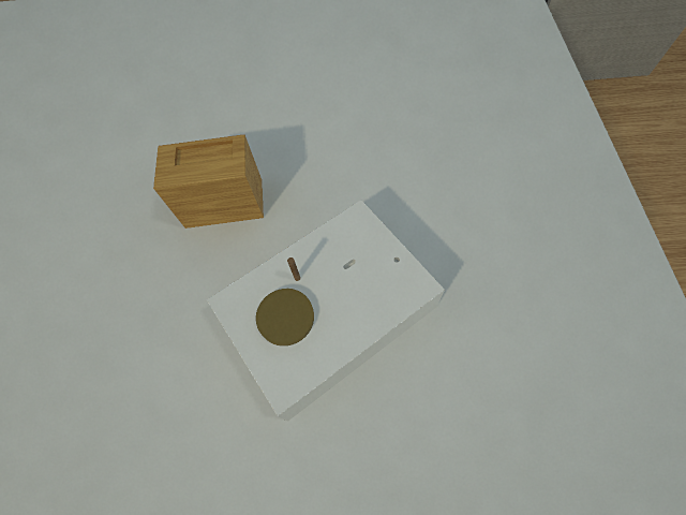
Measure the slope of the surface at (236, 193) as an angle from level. approx. 90 deg
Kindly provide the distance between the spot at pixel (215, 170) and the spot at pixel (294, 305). approx. 14 cm
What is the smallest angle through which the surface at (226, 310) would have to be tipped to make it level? approx. 0 deg
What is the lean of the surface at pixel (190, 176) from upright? approx. 90 deg
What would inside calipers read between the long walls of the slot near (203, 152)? approx. 2 cm
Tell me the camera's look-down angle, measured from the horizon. approx. 64 deg
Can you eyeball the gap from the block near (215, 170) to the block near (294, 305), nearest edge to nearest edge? approx. 7 cm
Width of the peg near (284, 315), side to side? approx. 4 cm
